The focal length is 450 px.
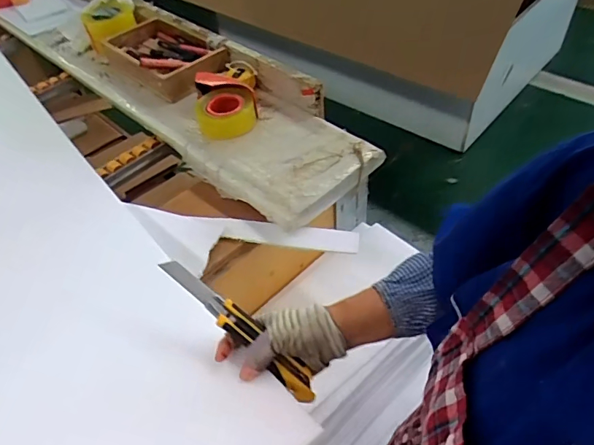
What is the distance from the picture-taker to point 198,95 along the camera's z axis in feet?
3.036

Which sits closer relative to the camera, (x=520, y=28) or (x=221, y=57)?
(x=221, y=57)

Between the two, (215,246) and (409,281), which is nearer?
(409,281)

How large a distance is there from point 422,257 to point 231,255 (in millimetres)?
378

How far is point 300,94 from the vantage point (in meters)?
0.912

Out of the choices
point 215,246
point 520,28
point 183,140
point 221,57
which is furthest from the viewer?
point 520,28

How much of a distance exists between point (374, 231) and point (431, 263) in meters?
0.519

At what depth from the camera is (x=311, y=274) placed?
93.0 centimetres

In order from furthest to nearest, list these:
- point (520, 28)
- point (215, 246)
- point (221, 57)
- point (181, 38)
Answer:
point (520, 28)
point (181, 38)
point (221, 57)
point (215, 246)

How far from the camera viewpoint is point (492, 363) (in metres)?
0.288

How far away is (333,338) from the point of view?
469 millimetres

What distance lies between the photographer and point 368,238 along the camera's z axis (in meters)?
0.978

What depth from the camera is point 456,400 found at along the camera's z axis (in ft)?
0.975

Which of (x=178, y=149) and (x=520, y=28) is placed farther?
(x=520, y=28)

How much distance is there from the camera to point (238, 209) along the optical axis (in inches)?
31.75

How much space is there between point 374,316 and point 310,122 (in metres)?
0.538

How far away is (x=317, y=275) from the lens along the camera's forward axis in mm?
932

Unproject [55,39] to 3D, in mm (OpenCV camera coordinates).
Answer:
(-629, -476, 1178)

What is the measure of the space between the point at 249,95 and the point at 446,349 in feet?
2.246

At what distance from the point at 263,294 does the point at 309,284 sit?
96 millimetres

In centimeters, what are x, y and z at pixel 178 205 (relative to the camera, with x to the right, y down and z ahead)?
(-21.7, -3.1, 82.9)

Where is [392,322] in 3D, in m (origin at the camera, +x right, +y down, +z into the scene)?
(0.098, 0.104, 0.467)

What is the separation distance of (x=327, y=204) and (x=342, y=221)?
10.10 inches
